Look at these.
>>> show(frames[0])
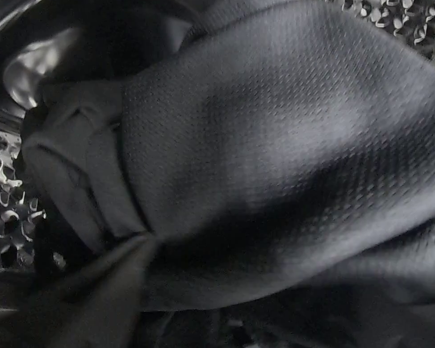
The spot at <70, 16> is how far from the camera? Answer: 0.152m
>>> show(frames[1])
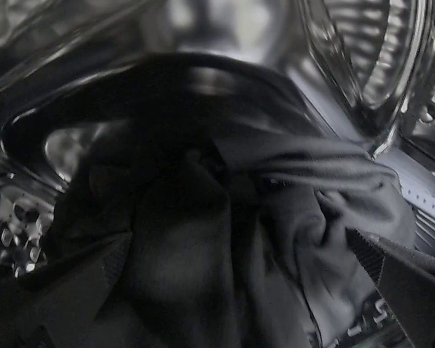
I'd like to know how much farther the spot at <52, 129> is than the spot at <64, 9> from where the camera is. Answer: 0.072m
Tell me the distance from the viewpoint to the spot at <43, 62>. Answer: 0.132m
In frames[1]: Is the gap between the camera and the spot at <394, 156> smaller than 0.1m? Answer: no
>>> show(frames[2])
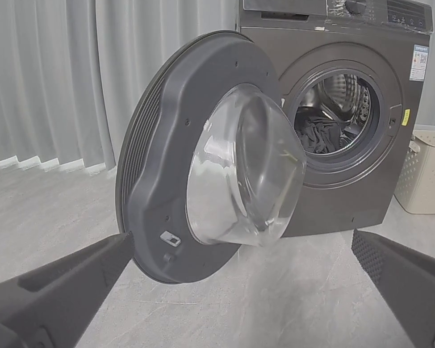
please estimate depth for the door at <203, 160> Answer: 0.304m
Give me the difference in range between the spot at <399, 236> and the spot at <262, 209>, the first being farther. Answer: 0.438m
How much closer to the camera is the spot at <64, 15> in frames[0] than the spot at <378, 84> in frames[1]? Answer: 0.061m
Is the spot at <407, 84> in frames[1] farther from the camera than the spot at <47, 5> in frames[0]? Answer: yes
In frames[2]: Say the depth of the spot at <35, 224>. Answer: 0.900m
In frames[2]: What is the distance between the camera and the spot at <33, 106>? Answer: 1.083m
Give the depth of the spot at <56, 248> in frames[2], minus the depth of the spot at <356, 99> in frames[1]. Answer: 0.605m
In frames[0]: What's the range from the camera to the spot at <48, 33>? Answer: 0.159m
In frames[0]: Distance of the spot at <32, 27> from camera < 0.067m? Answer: no
